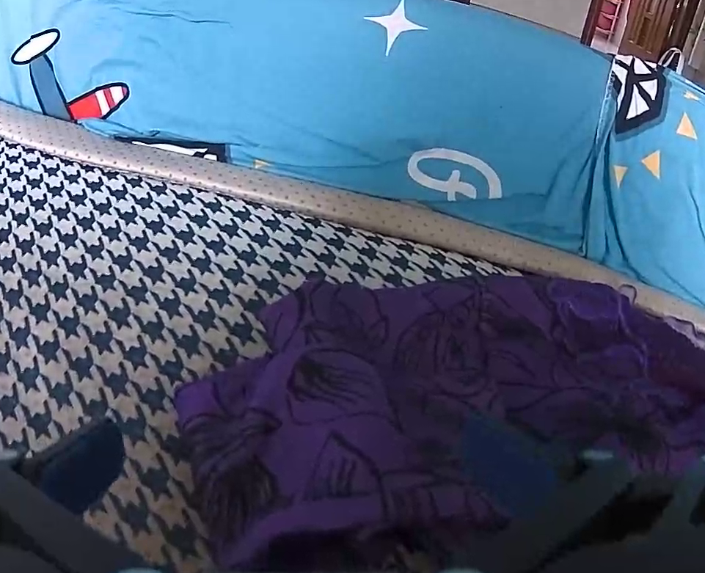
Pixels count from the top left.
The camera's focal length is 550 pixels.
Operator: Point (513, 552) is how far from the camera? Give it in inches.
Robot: 2.7 inches.
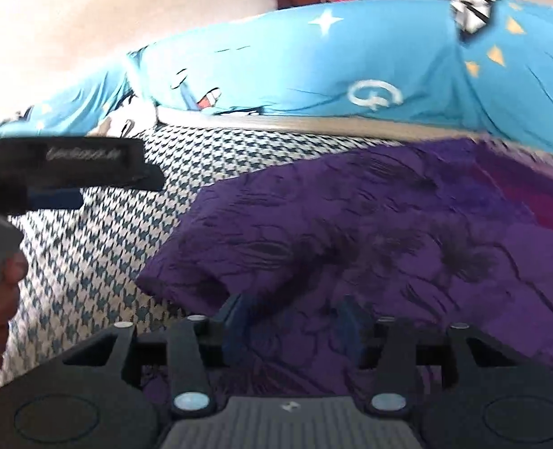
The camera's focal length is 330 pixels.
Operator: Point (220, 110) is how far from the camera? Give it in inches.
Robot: 23.2 inches.
